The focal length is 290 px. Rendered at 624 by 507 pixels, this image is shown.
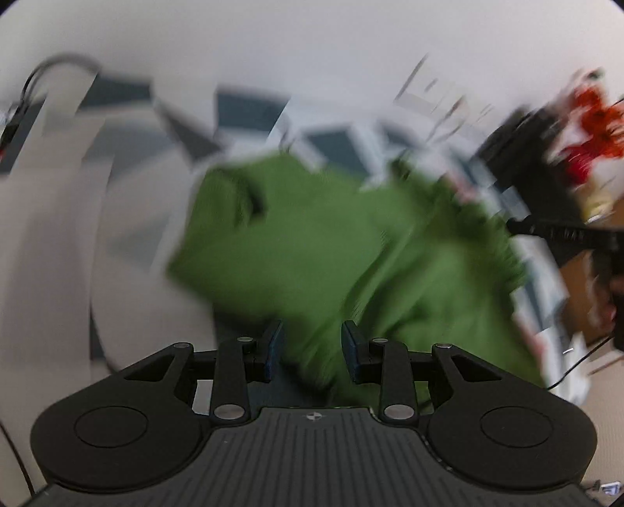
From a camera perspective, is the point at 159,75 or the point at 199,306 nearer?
the point at 199,306

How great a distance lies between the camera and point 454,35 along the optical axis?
324 millimetres

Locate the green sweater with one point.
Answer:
[312,249]

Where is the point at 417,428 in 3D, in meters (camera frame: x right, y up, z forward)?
(0.023, -0.038, 0.054)

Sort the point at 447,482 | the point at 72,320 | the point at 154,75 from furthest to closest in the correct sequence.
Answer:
the point at 154,75 → the point at 72,320 → the point at 447,482

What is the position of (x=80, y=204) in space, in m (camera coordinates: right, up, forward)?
(-0.198, 0.047, 0.189)

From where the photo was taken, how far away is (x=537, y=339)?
0.346 metres

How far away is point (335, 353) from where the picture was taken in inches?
7.43

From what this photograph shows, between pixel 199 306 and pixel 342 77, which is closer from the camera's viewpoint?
pixel 199 306

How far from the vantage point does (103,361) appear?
144 millimetres

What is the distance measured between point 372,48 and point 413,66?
81mm

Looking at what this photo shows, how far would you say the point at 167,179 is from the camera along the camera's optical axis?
0.775ft

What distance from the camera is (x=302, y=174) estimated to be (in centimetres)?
28.0

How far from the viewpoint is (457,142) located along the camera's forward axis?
54.6 centimetres

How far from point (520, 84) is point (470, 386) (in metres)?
0.665

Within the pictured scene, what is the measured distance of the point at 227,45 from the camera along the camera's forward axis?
29.9 cm

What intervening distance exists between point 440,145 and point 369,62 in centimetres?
26.2

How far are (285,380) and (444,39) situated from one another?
513 mm
